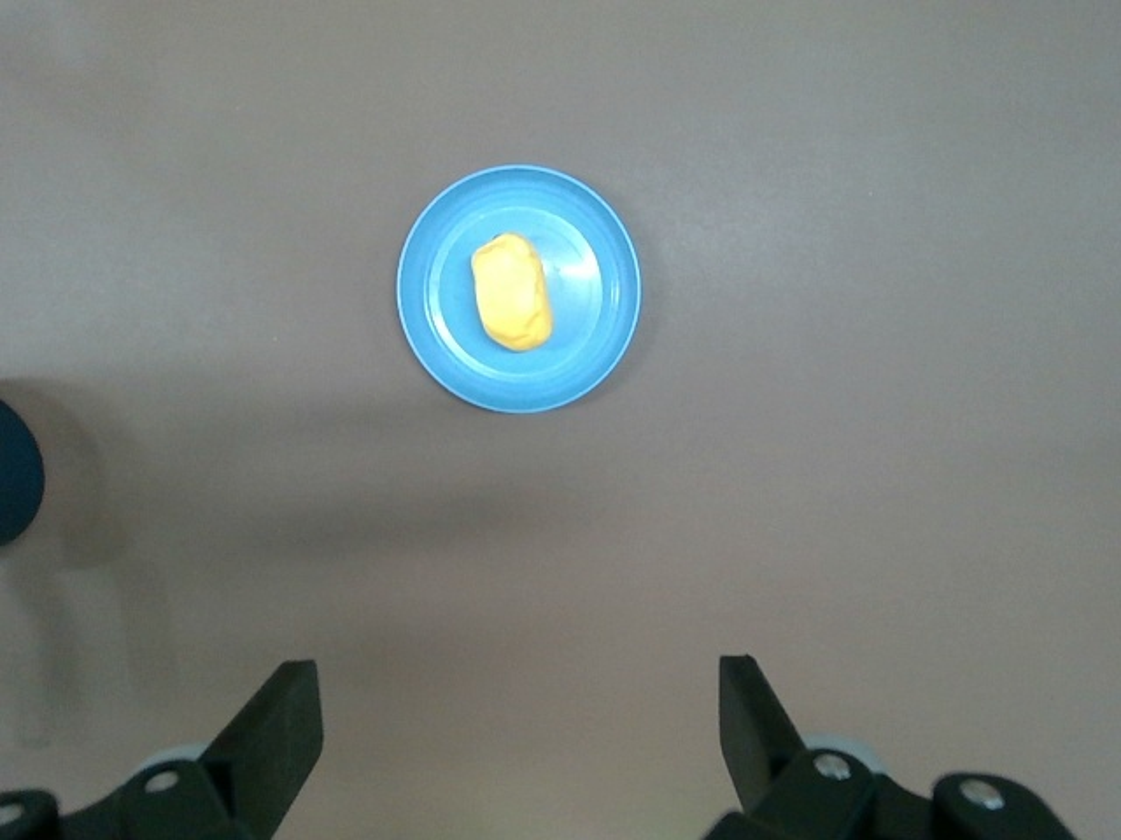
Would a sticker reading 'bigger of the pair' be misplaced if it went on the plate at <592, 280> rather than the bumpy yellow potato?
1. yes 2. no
2
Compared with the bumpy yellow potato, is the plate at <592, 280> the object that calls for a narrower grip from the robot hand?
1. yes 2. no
2
